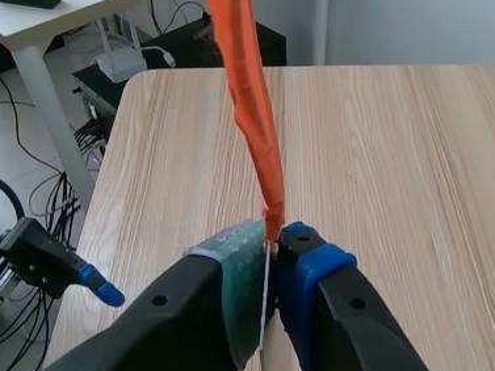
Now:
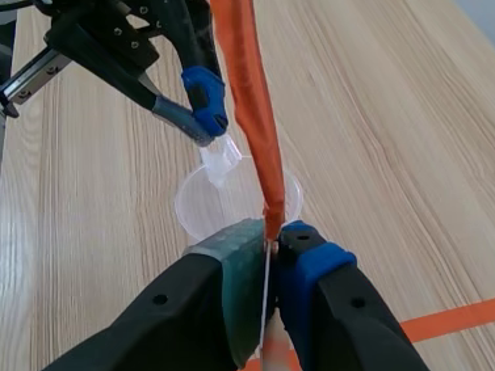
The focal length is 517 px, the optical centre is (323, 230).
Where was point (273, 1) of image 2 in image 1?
[398, 128]
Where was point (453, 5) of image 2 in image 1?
out of view
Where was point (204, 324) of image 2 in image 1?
on the gripper
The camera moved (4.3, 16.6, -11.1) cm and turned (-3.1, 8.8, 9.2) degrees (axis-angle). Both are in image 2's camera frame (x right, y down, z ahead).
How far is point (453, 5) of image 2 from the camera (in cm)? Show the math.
In image 1: out of view, so can't triangulate
Estimated depth ≈ 74.9 cm
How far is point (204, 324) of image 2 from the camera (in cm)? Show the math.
In image 1: it moves with the camera, so can't triangulate
Estimated depth ≈ 9.5 cm
